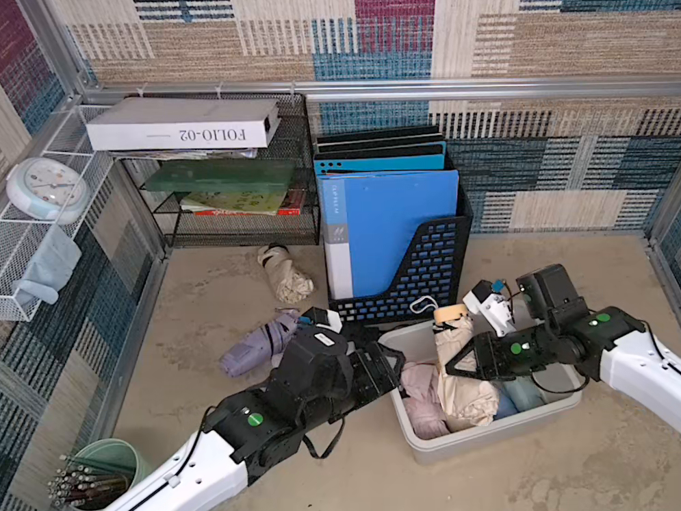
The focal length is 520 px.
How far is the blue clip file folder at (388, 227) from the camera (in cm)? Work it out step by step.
Opposite edges: (388, 170), (388, 284)
Physical size ≈ 21.7 cm
Apparent size = 284 - 170 = 114 px
Depth = focal length · physical size / apparent size = 520 · 21.7 / 114 = 99.0 cm
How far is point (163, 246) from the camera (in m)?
1.233
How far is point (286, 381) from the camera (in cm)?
56.1
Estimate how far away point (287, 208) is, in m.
1.012
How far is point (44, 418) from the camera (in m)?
0.856
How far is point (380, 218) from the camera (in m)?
0.928
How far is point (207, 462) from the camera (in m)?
0.494
